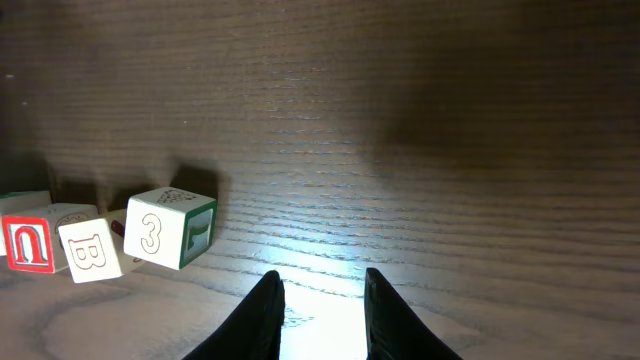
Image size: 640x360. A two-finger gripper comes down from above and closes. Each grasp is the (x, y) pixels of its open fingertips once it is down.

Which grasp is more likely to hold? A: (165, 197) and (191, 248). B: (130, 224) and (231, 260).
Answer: B

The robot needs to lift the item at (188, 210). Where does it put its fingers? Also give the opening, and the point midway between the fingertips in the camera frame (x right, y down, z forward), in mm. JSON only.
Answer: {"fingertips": [[145, 159], [210, 285]], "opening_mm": 75, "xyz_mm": [-74, 24, 172]}

